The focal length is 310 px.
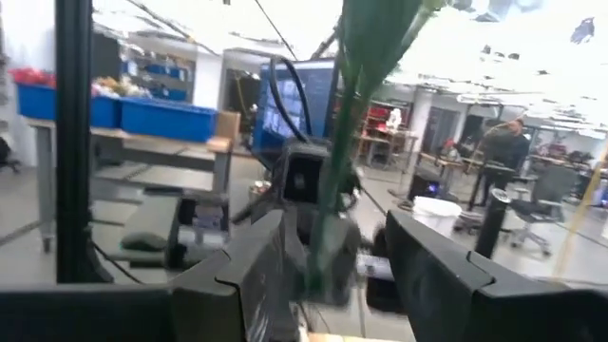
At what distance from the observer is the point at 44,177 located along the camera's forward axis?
2.126 metres

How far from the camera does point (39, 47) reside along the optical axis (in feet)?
9.770

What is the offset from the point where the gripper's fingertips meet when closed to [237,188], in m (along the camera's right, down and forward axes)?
(-0.309, 0.046, 1.192)

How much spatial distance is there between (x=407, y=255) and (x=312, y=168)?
0.179 metres

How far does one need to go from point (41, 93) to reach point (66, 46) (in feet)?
6.271

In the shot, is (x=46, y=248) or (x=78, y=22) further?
(x=46, y=248)

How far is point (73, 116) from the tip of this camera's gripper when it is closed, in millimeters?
501

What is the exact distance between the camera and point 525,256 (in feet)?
11.667

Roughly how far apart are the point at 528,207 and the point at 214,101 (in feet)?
14.644

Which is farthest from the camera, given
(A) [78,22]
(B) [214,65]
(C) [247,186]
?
(B) [214,65]

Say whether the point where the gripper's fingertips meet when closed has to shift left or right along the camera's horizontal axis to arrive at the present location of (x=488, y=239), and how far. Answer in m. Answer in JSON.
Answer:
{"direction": "right", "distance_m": 1.452}

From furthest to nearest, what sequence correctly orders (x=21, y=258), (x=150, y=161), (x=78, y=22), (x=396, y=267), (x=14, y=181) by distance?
(x=14, y=181) > (x=150, y=161) > (x=21, y=258) > (x=78, y=22) > (x=396, y=267)

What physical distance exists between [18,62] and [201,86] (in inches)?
72.09

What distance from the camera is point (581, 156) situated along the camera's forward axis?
14.020 ft

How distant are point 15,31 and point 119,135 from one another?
1.977 metres

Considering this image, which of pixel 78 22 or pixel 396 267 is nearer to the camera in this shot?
pixel 396 267

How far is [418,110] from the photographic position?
4868mm

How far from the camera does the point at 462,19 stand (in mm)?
4217

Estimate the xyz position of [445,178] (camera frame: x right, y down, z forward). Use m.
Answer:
(1.925, 0.066, 4.291)

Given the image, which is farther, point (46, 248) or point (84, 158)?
point (46, 248)

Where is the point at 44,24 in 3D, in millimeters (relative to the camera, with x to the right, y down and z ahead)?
(-2584, -1463, 2979)

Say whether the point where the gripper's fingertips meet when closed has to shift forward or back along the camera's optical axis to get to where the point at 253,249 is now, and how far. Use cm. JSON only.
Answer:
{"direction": "back", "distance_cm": 3.5}

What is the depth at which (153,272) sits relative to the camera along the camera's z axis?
866 millimetres

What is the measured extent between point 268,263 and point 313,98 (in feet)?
2.867

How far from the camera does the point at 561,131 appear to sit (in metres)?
4.283

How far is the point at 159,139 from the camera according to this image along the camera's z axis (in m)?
2.053

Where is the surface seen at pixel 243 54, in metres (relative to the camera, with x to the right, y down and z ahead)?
(-0.848, -1.573, 4.057)
